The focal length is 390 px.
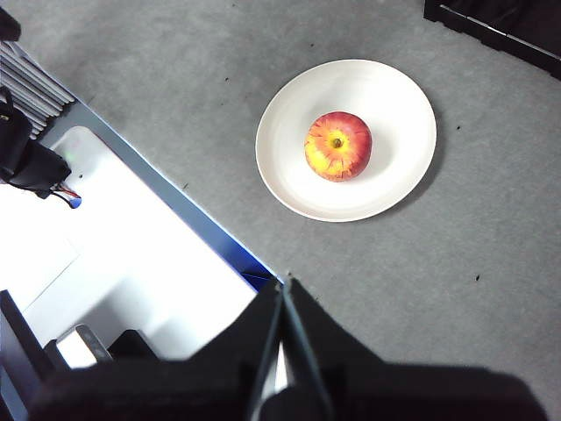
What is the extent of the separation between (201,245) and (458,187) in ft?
0.97

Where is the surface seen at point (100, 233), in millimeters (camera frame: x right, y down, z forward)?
(-237, 31, 502)

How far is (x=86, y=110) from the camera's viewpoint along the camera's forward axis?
574 mm

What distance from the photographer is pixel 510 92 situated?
43.6 cm

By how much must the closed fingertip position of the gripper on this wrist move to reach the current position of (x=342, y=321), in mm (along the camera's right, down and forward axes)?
(56, 89, 272)

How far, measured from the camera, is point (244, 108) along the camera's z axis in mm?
515

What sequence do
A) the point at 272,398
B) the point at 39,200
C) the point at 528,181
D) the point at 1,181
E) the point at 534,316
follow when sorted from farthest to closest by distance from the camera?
the point at 39,200 > the point at 1,181 > the point at 528,181 > the point at 534,316 > the point at 272,398

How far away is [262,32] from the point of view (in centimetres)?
54.5

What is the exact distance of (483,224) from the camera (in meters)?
0.40

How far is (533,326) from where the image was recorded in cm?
36.3

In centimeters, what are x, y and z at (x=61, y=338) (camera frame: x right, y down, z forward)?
(-19.9, 11.4, 35.1)

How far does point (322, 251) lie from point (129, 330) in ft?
0.76

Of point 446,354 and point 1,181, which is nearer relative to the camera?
point 446,354

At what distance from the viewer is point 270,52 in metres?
0.53

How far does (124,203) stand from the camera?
50.8 cm

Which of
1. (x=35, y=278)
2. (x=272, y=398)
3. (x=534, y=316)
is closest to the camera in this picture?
(x=272, y=398)

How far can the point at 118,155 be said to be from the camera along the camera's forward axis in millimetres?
537

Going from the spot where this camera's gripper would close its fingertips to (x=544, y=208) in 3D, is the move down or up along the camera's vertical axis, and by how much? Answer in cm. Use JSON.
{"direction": "up", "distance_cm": 2.7}

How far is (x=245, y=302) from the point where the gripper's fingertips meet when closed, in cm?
31.6

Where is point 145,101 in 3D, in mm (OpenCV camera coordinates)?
(-198, -151, 555)

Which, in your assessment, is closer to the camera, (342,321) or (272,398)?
(272,398)

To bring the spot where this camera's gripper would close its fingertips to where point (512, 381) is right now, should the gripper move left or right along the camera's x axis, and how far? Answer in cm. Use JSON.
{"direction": "right", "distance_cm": 3.3}

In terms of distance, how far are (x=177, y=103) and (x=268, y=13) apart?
17.9 cm

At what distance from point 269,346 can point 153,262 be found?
1.353 feet

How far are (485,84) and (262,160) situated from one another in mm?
265

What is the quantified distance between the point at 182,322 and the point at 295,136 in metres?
0.25

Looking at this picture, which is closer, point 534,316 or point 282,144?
point 534,316
